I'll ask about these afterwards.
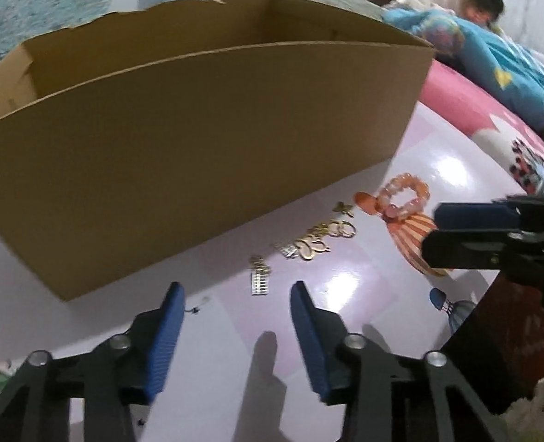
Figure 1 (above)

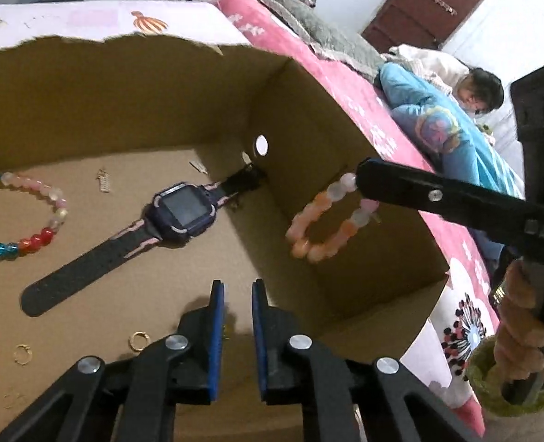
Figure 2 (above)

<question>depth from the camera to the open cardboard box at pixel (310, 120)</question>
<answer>8.9 inches</answer>
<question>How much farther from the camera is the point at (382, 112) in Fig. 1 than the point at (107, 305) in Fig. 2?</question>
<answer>1.2 inches</answer>
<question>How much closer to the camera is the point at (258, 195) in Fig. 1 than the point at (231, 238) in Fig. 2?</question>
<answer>2.4 inches</answer>
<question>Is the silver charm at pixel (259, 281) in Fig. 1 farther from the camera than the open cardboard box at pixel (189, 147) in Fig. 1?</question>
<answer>yep</answer>
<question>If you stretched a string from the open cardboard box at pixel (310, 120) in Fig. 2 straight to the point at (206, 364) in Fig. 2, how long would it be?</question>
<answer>8.0 inches</answer>
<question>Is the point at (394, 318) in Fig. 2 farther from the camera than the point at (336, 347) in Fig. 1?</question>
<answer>yep</answer>
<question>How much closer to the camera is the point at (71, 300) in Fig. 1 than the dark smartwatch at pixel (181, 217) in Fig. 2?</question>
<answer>2.7 inches</answer>
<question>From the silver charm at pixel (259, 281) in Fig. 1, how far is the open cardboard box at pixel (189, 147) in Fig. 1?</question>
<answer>3.3 inches</answer>
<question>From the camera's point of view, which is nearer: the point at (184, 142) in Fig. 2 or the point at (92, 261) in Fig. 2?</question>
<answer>the point at (92, 261) in Fig. 2</answer>
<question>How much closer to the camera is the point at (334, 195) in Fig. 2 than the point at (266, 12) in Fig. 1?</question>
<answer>5.3 inches</answer>
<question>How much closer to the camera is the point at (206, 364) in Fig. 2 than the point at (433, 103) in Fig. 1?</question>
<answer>9.8 inches</answer>
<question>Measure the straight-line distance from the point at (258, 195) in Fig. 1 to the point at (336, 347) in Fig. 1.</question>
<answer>4.1 inches</answer>
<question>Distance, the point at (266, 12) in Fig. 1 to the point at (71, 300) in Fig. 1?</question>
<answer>14.1 inches</answer>
